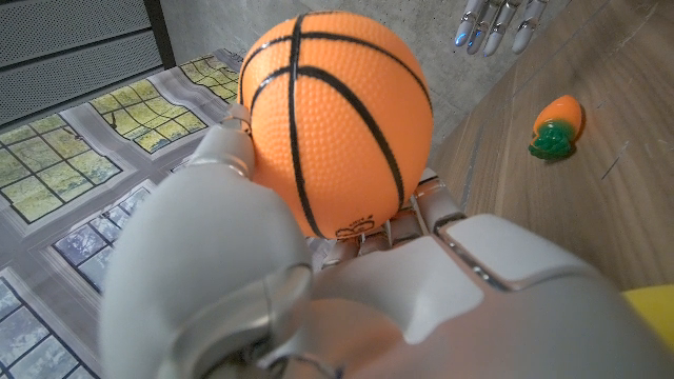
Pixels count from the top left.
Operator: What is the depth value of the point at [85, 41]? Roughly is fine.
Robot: 1.04 m
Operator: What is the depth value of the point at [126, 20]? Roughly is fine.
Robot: 1.12 m
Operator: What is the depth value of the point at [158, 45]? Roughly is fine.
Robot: 1.30 m
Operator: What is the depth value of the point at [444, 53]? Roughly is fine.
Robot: 0.71 m
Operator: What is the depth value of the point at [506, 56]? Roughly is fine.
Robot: 0.64 m
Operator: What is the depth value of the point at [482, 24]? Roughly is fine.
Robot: 0.29 m
